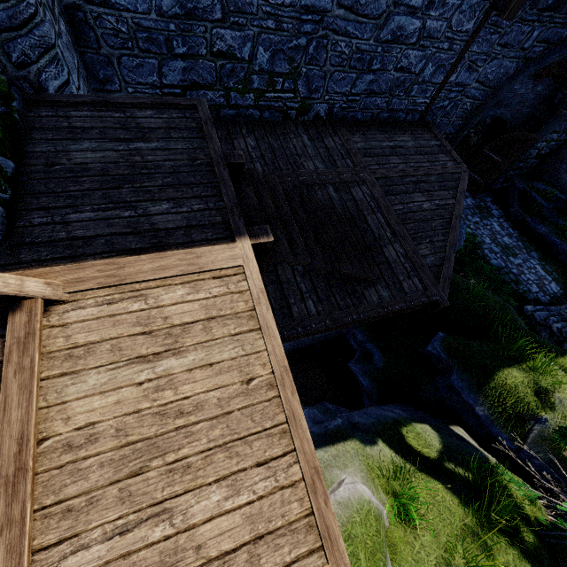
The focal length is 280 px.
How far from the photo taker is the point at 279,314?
5.28 metres

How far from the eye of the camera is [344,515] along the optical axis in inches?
141

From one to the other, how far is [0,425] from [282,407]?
2115 mm

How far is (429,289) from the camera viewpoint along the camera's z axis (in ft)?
20.5

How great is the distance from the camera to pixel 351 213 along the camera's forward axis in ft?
22.8

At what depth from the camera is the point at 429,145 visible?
9.17 m

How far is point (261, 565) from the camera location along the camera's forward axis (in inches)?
81.7

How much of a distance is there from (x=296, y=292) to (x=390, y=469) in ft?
11.1

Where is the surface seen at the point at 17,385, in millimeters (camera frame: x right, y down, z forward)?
(-2051, 788, 2184)

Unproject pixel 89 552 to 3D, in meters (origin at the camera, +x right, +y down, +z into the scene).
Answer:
(-1.32, 1.83, 1.93)

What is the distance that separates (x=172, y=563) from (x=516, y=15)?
12.8 meters

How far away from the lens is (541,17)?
310 inches

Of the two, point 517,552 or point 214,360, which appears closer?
point 214,360

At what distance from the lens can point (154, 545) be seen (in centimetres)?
202

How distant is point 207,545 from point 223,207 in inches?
129

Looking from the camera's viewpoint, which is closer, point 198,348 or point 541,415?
point 198,348

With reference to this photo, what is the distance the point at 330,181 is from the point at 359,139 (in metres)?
2.34

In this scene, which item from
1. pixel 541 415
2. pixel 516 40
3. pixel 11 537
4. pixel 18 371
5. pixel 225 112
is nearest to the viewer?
pixel 11 537

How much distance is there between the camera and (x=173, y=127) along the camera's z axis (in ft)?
13.5

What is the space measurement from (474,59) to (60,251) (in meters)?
11.5

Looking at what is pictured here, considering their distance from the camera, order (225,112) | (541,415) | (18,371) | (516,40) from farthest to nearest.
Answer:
1. (516,40)
2. (225,112)
3. (541,415)
4. (18,371)

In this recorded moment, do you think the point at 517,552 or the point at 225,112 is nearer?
the point at 517,552

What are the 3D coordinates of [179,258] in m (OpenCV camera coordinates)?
(-1.14, -0.28, 3.09)
